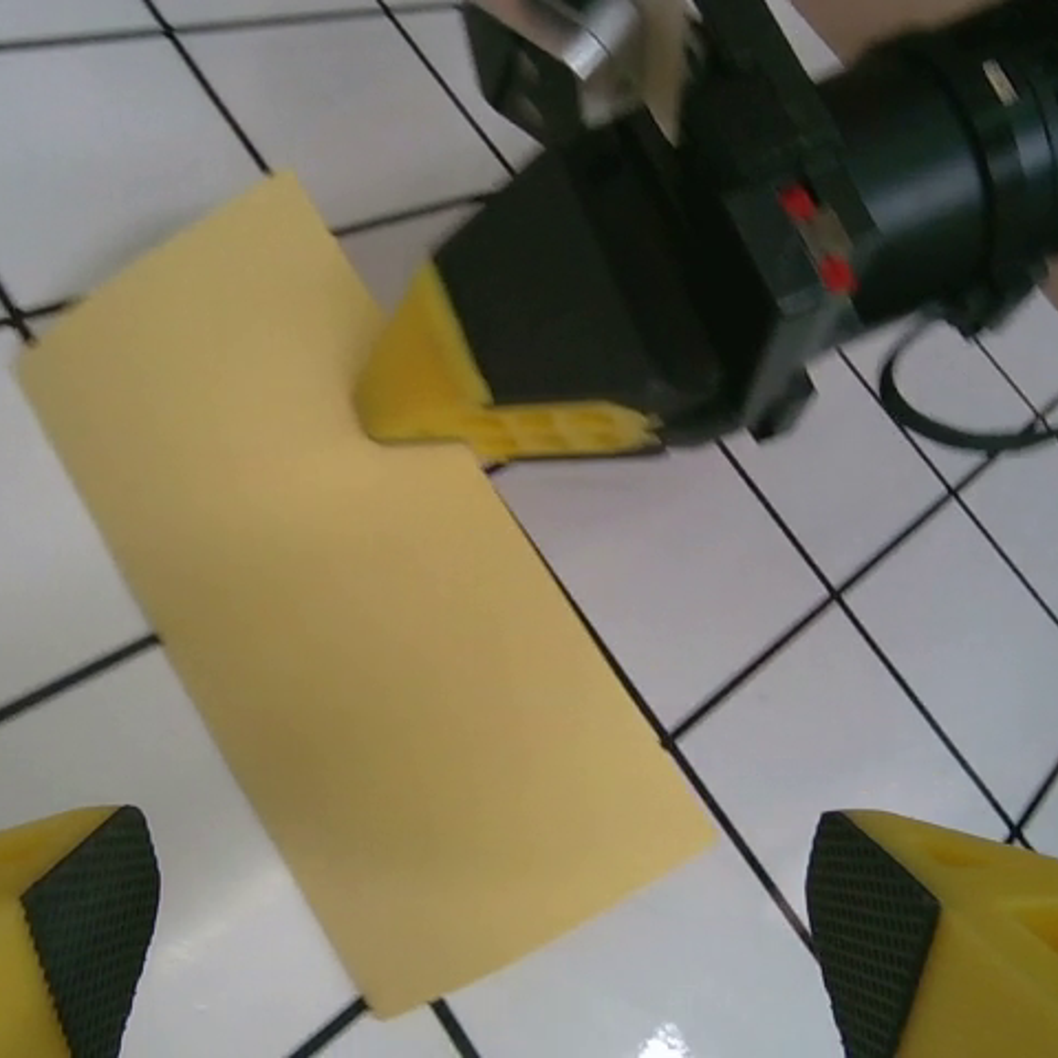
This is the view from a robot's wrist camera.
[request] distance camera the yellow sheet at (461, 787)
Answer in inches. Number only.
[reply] 7.5
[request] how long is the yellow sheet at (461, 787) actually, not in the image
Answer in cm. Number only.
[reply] 19.0
